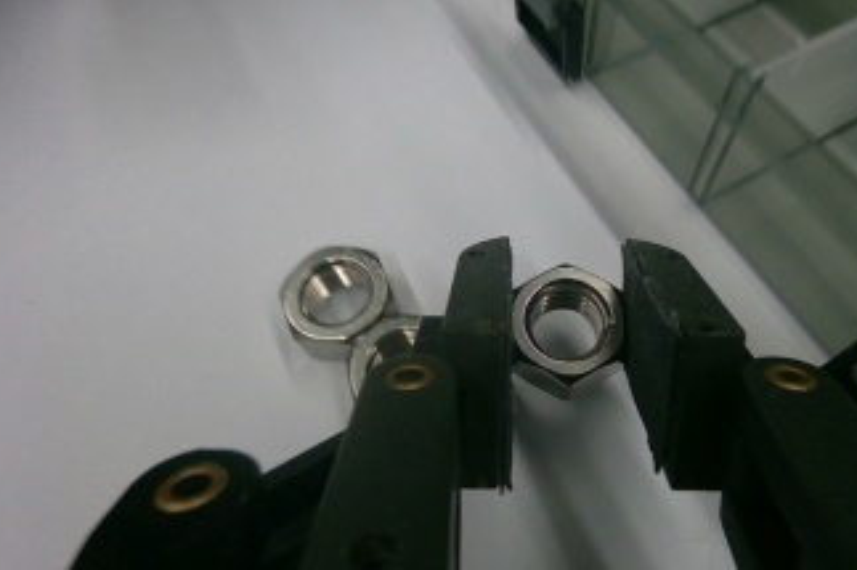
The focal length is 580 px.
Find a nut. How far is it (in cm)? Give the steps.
Pixel: (563, 290)
Endpoints: (567, 266), (567, 399)
Apparent span = 399 - 266 = 133 px
Actual span ≈ 2.1 cm
Depth = focal length · actual span / apparent span = 580 · 2.1 / 133 = 9.2 cm
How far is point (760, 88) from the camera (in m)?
0.099
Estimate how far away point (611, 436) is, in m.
0.113
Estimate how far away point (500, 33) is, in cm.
16.8
